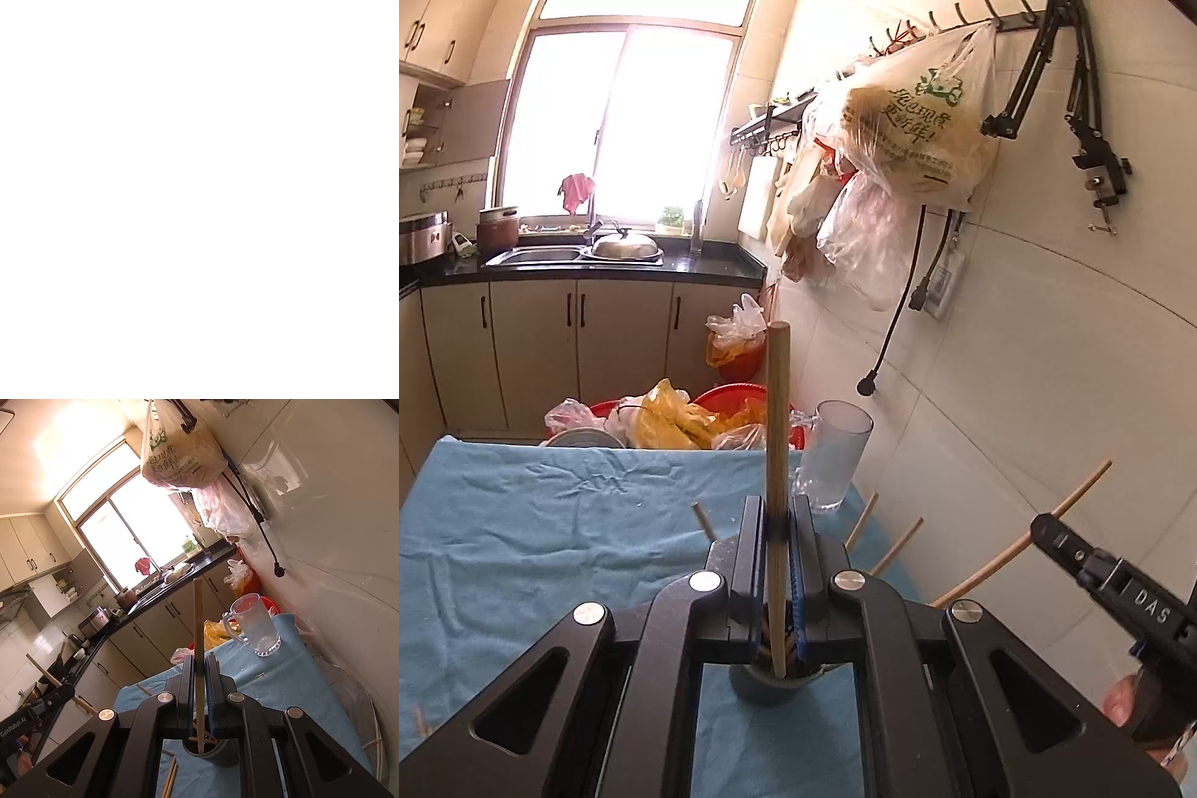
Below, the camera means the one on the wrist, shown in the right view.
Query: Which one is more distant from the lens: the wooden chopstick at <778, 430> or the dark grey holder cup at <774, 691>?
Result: The dark grey holder cup
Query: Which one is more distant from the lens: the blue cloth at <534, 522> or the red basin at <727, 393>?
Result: The red basin
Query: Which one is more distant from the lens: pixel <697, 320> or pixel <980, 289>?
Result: Pixel <697, 320>
